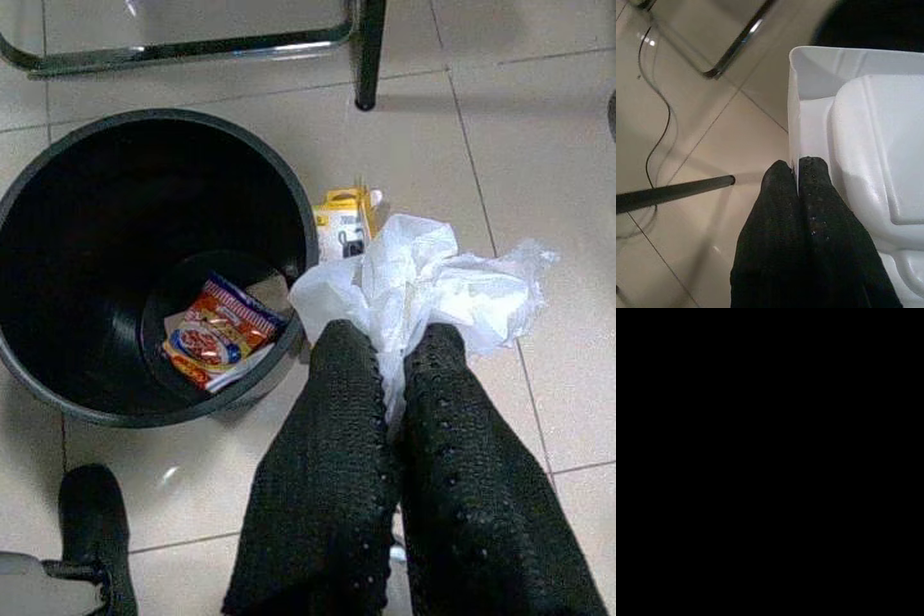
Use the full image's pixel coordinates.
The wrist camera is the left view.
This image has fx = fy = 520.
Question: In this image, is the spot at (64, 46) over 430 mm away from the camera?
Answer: yep

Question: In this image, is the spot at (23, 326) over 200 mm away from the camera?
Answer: yep

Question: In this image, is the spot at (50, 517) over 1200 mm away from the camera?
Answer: nope

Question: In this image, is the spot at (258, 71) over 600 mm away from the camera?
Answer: yep

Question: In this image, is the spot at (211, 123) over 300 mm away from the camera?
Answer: yep

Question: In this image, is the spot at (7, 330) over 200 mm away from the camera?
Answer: yep

